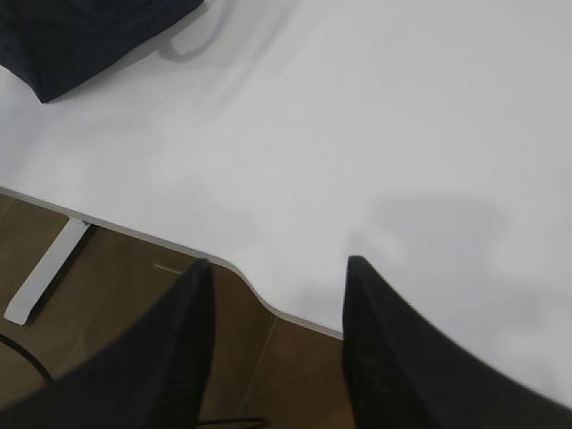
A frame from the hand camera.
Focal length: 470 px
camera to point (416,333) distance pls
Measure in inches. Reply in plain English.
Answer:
3.3 inches from the camera.
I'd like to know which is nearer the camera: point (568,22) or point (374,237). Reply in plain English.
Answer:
That would be point (374,237).
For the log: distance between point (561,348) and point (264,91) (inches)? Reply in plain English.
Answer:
Just about 13.3 inches.
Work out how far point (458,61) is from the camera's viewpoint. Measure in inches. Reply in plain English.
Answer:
Its depth is about 19.0 inches.
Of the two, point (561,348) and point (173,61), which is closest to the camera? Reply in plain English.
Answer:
Going with point (561,348).
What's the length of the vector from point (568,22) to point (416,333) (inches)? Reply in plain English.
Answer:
Around 21.9 inches, point to point.
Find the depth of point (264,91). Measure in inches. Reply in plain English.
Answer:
18.9 inches or so.
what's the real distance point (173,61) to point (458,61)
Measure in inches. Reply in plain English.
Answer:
Approximately 12.0 inches.
